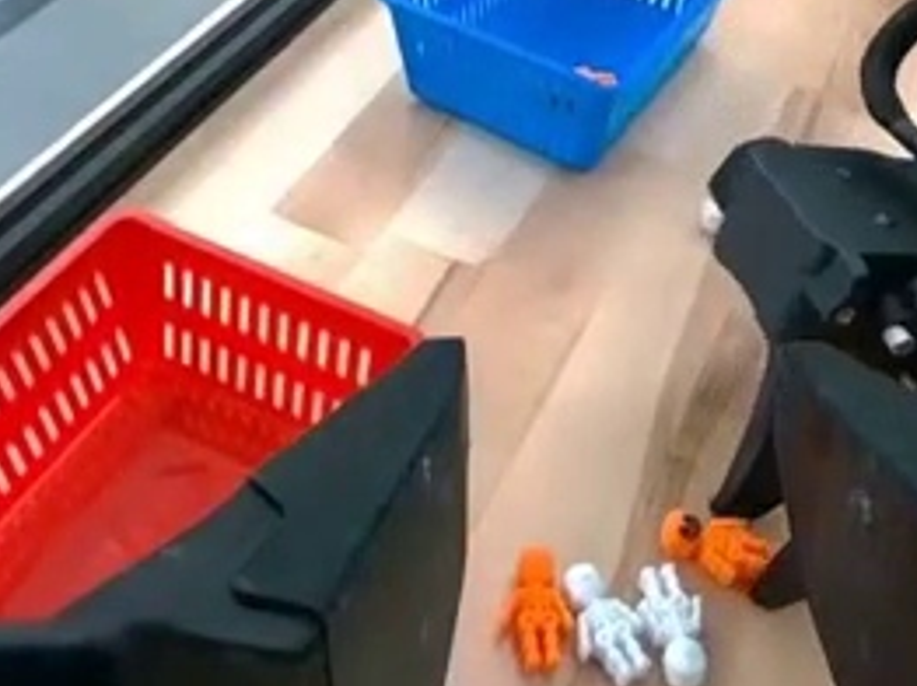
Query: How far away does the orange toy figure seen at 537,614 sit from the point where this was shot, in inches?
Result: 12.6
